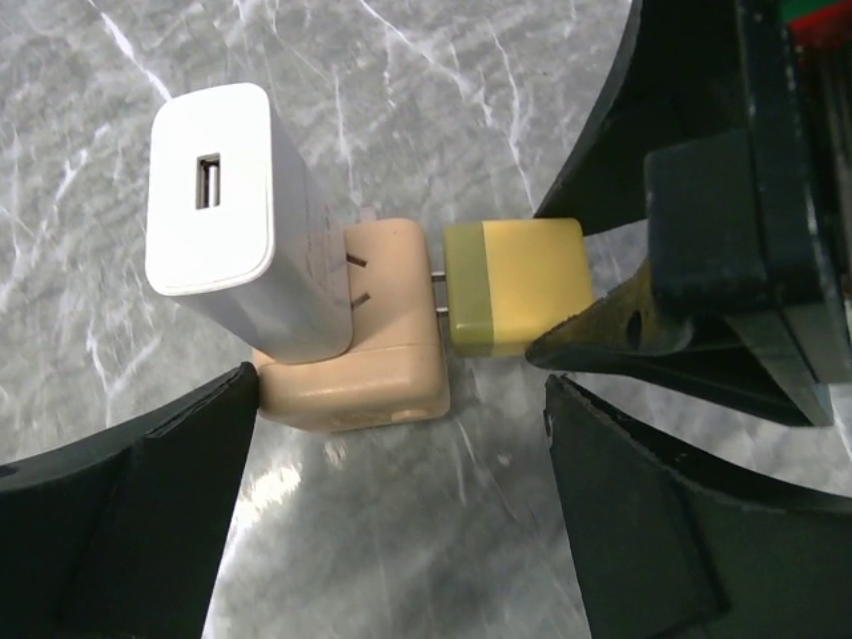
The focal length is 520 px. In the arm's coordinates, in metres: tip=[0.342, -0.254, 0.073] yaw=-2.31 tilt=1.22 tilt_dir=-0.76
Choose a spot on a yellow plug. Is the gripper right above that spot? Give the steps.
Yellow plug: at (519, 278)
Where the gripper would land: (403, 384)
Error right in the picture ≈ 0.035 m
Error up in the picture ≈ 0.033 m
Picture right, in the arm's axes = (cos(yaw), sin(yaw)) = (cos(-2.31), sin(-2.31)) = (-0.674, -0.739)
Picture up, in the arm's axes = (-sin(yaw), cos(yaw)) = (0.739, -0.674)
Move = error right * picture right + error up * picture up = 0.035 * (-0.674, -0.739) + 0.033 * (0.739, -0.674) = (0.001, -0.048) m
Goal = tip + move = (0.342, -0.254) + (0.001, -0.048) = (0.343, -0.302) m
Distance to move = sqrt(0.001^2 + (-0.048)^2) = 0.048 m
Lined up (within 0.02 m)? 0.048 >= 0.02, so no
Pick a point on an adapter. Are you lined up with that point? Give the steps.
Adapter: at (244, 236)
Where the gripper would land: (403, 384)
Error right in the picture ≈ -0.030 m
Error up in the picture ≈ 0.014 m
Picture right, in the arm's axes = (cos(yaw), sin(yaw)) = (cos(-2.31), sin(-2.31)) = (-0.674, -0.739)
Picture up, in the arm's axes = (-sin(yaw), cos(yaw)) = (0.739, -0.674)
Move = error right * picture right + error up * picture up = -0.030 * (-0.674, -0.739) + 0.014 * (0.739, -0.674) = (0.031, 0.013) m
Goal = tip + move = (0.342, -0.254) + (0.031, 0.013) = (0.373, -0.241) m
Distance to move = sqrt(0.031^2 + 0.013^2) = 0.034 m
Lined up (within 0.02 m)? 0.034 >= 0.02, so no
